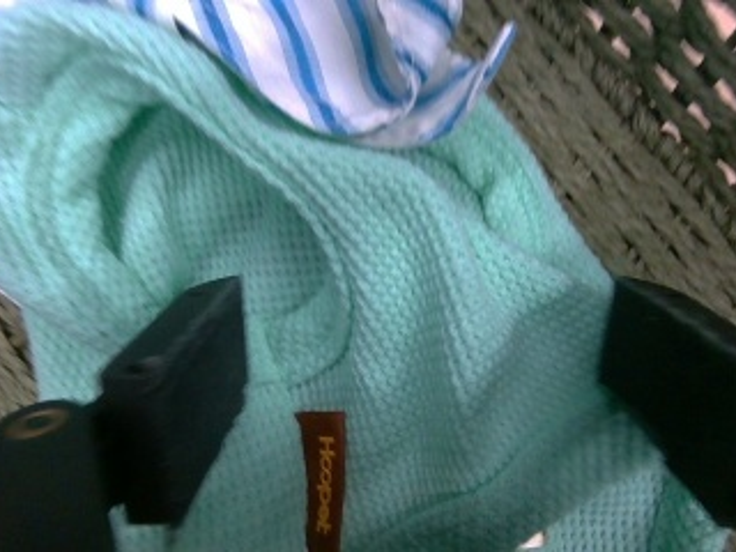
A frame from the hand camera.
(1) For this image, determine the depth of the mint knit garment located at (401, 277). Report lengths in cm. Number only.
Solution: 8.9
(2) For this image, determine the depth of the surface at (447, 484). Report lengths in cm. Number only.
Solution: 9.5
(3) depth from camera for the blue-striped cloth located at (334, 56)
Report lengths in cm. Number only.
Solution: 11.2
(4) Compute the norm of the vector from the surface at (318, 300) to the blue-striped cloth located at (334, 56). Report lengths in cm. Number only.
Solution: 5.7
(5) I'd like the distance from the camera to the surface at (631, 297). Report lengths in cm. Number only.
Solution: 8.7
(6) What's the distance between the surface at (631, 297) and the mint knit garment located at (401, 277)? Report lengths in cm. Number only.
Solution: 4.1
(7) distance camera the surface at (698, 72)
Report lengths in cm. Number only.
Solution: 10.7
